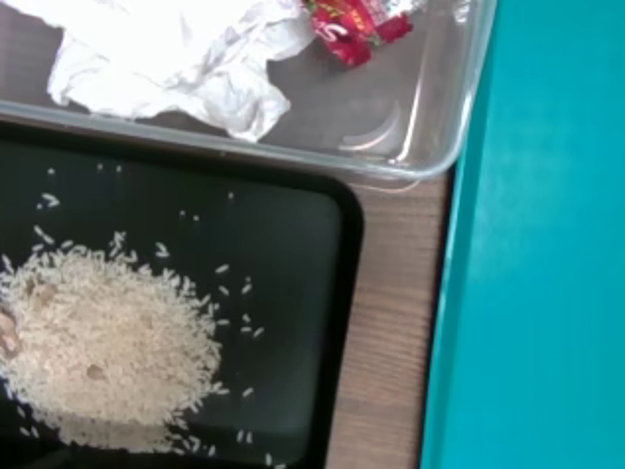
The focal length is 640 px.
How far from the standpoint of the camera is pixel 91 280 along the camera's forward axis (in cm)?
38.3

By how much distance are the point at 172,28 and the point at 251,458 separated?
248 mm

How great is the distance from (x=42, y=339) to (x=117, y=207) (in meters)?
0.087

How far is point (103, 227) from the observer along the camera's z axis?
0.382 meters

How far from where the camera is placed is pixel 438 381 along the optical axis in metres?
0.378

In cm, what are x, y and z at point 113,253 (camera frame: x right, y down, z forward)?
(-11.1, 1.1, 38.3)

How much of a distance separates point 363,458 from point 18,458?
0.656 feet

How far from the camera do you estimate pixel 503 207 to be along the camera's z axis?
377 mm

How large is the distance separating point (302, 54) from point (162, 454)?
24.7 cm

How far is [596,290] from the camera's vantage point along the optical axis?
1.238ft

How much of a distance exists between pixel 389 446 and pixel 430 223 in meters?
0.140

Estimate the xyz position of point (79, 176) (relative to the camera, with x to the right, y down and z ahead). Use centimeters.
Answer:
(-12.8, -3.2, 38.1)

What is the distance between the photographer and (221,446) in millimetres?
389

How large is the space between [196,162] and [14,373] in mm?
159

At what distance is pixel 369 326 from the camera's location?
1.260ft

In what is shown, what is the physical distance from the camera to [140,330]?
1.261 ft

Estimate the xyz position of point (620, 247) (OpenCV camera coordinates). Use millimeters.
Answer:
(191, 8, 375)

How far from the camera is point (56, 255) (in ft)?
1.258
